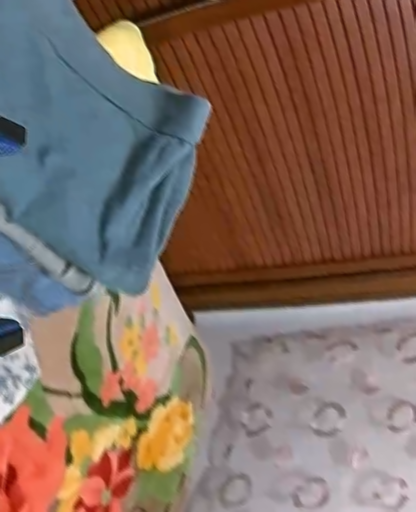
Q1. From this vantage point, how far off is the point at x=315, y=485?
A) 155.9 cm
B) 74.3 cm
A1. A

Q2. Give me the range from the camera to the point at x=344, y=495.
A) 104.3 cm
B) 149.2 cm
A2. B

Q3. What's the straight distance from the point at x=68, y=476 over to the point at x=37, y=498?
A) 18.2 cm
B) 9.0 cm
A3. B

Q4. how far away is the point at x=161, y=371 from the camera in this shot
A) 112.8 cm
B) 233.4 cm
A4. A

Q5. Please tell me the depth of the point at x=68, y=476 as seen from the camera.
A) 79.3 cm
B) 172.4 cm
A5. A

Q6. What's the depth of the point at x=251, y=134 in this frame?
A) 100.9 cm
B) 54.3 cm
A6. A

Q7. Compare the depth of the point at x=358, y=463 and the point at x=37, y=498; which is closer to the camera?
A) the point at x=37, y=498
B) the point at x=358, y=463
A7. A

